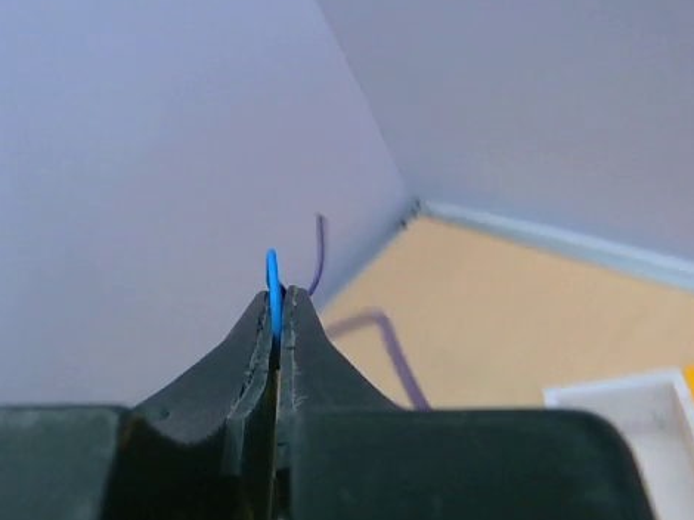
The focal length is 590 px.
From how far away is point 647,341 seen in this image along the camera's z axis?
2.194 feet

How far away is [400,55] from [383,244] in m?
0.346

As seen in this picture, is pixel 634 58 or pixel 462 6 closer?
pixel 634 58

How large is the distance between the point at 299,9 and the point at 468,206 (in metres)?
0.410

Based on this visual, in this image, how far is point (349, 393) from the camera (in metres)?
0.083

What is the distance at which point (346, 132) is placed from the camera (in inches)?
36.77

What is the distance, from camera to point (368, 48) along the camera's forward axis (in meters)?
0.846

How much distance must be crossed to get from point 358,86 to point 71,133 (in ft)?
1.463

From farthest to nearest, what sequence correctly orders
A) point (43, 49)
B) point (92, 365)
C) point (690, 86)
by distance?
1. point (92, 365)
2. point (43, 49)
3. point (690, 86)

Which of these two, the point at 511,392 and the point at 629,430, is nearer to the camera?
the point at 629,430

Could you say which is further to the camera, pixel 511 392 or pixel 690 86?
pixel 511 392

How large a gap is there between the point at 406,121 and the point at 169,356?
511mm

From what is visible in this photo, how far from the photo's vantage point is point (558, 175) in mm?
768

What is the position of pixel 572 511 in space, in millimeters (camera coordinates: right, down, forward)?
(12, 13, 32)

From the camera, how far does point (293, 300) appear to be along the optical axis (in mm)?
133

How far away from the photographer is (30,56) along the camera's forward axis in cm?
63.6

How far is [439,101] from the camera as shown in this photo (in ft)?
2.710

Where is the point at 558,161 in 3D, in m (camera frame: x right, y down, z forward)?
(0.267, -0.125, 0.750)

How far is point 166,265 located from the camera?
0.812m

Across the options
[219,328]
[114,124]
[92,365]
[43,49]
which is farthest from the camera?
[219,328]

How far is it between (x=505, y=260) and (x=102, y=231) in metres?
0.558

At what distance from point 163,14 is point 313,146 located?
298 millimetres

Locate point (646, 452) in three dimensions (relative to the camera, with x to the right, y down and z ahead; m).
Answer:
(0.280, 0.181, 0.577)
